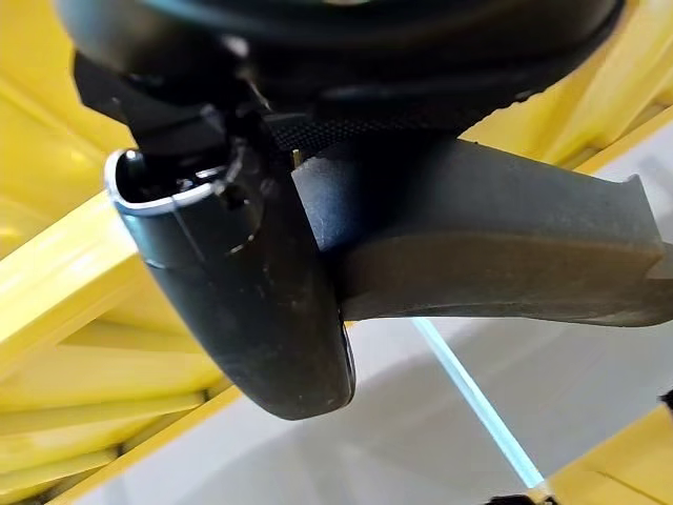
1. Check: point (x=264, y=354) nearer than 33 mm to camera?
[A] Yes
[B] No
B
2. How far is point (x=424, y=123) from me, looking through this camera?
[A] 152 mm
[B] 74 mm
[C] 36 mm
B
3. What's the z-distance of point (x=525, y=249) from the camera?
[A] 184 mm
[B] 89 mm
[C] 43 mm
[D] 21 mm
B
